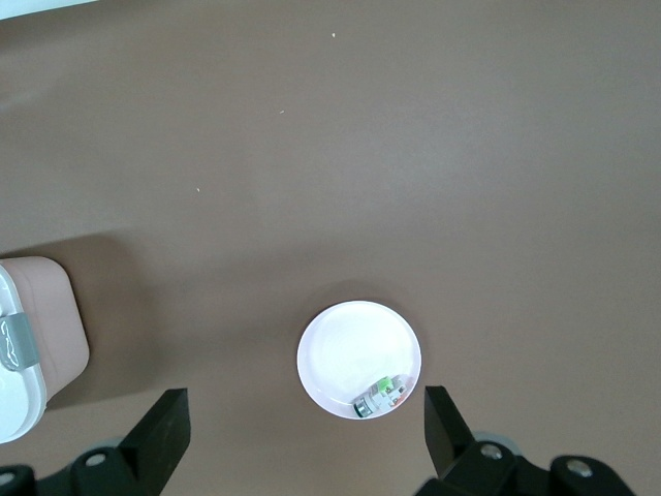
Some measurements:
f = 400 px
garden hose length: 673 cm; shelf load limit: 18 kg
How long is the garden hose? The garden hose is 673 cm long.
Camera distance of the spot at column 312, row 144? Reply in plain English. The z-distance from the camera to the spot at column 312, row 144 is 22.8in.
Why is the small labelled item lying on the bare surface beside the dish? It isn't; it's lying on the dish.
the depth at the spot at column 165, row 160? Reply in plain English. The image puts the spot at column 165, row 160 at a depth of 23.2in.
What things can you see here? There is a round dish with a small labelled item on it, a lidded container at the left edge, and two dark gripper fingers at the bottom.
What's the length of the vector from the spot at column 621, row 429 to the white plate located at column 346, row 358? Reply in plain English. The white plate located at column 346, row 358 lies at a distance from the spot at column 621, row 429 of about 17.2in.
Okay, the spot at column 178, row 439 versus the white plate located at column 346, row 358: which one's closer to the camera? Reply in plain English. Looking at the spot at column 178, row 439 and the white plate located at column 346, row 358, what sits nearer the lens is the spot at column 178, row 439.
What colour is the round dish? White.
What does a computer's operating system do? It manages the hardware and lets other programs run on the computer.
